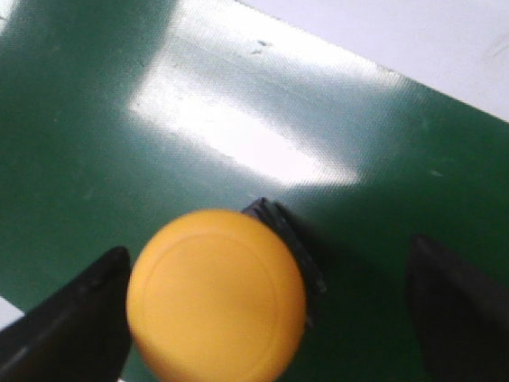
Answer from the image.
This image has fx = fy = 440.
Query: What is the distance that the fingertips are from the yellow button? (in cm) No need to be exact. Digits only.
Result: 3
